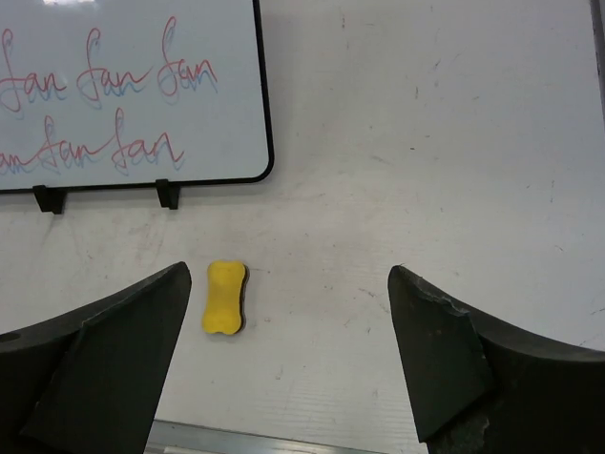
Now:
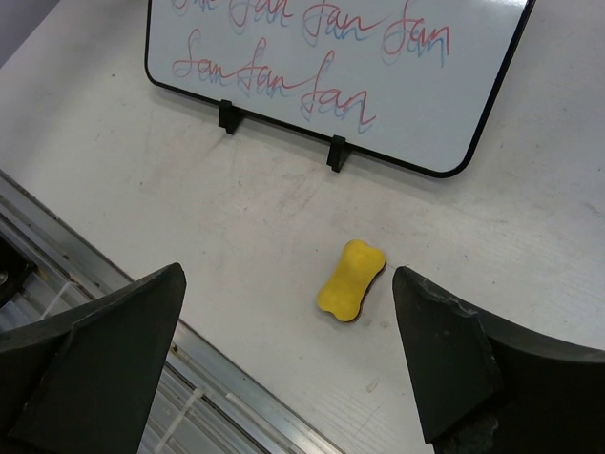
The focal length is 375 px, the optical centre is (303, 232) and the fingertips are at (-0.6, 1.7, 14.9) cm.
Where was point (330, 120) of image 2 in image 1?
[147, 168]
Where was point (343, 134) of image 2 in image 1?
[163, 175]
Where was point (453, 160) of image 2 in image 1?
[263, 162]
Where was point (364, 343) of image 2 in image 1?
[257, 343]
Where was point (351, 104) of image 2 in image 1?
[158, 148]
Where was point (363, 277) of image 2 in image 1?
[232, 289]
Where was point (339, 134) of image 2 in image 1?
[160, 178]
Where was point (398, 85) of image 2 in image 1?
[189, 119]
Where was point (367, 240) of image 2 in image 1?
[224, 256]
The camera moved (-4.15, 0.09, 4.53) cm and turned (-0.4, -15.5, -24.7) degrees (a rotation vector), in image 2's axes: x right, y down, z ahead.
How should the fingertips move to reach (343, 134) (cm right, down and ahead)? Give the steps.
In image 1: (163, 175)
Lens distortion: small
With the camera's turn undone = (163, 175) rotated by (0.4, 15.5, 24.7) degrees = (302, 146)
Shift in x = 302 - 343 = -41 px
Pixels from centre = 302 - 303 = -1 px
Depth = (focal length * move right - pixels from centre * move ahead) / shift = (375 * (-4.15) - (-1) * 4.53) / (-41) = (-1556.25 - (-4.53)) / (-41) = -1551.72 / (-41) = 37.8 cm
Right of the camera = (x - centre x) * depth / focal length = (343 - 303) * 37.8 / 375 = 4.0 cm
Down from the camera = (y - centre y) * depth / focal length = (134 - 232) * 37.8 / 375 = -9.9 cm
Offset = (right, down, depth) - fingertips = (4.0, -9.9, 37.8) - (-0.6, 1.7, 14.9) = (4.6, -11.6, 22.9) cm
Between the fingers? no
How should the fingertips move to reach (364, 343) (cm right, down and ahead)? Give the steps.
In image 1: (257, 343)
Lens distortion: small
With the camera's turn undone = (257, 343) rotated by (0.4, 15.5, 24.7) degrees = (315, 331)
Shift in x = 315 - 364 = -49 px
Pixels from centre = 315 - 303 = 12 px
Depth = (focal length * move right - pixels from centre * move ahead) / shift = (375 * (-4.15) - 12 * 4.53) / (-49) = (-1556.25 - 54.36) / (-49) = -1610.61 / (-49) = 32.9 cm
Right of the camera = (x - centre x) * depth / focal length = (364 - 303) * 32.9 / 375 = 5.4 cm
Down from the camera = (y - centre y) * depth / focal length = (343 - 232) * 32.9 / 375 = 9.7 cm
Offset = (right, down, depth) - fingertips = (5.4, 9.7, 32.9) - (-0.6, 1.7, 14.9) = (6.0, 8.0, 18.0) cm
Between the fingers? no
